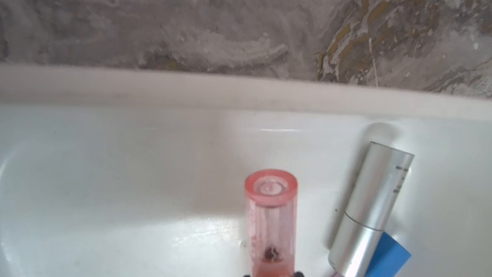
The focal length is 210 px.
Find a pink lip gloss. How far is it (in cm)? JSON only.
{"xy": [274, 262], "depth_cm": 7.6}
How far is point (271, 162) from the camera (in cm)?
11.4
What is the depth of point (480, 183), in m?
0.101
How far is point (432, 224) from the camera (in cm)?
12.8
